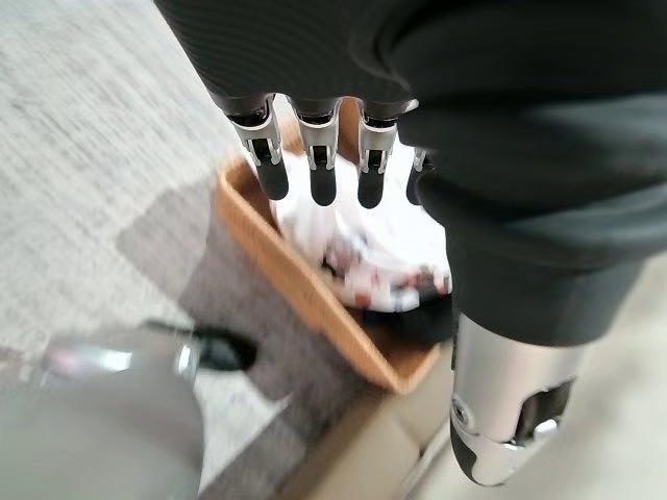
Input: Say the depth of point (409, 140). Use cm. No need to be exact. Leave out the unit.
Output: 6
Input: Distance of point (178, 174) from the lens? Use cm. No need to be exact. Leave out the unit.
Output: 57
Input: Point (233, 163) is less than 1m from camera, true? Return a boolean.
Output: true
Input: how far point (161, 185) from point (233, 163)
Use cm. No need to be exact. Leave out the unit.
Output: 25
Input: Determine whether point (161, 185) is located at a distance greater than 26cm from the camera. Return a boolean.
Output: true
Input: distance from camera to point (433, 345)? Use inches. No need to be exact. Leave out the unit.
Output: 18
